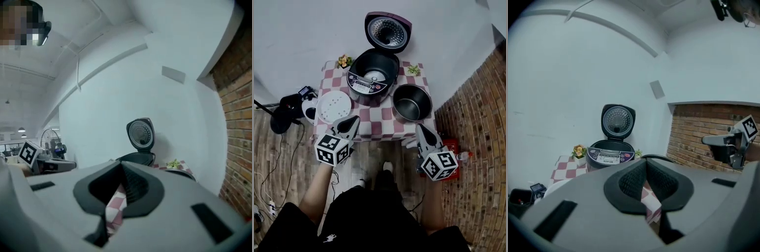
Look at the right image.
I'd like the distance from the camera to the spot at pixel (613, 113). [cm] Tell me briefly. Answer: The spot at pixel (613, 113) has a depth from the camera of 56.7 cm.
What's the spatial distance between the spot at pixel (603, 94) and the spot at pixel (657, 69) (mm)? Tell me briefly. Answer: The distance from the spot at pixel (603, 94) to the spot at pixel (657, 69) is 727 mm.
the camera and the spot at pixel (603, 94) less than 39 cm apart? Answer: no
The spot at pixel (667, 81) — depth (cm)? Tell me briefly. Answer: The spot at pixel (667, 81) has a depth from the camera of 78.9 cm.
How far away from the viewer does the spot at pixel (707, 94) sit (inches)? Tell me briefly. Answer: The estimated depth of the spot at pixel (707, 94) from the camera is 17.9 in.
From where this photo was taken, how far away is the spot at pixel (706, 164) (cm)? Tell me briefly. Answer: The range from the camera to the spot at pixel (706, 164) is 50.0 cm.
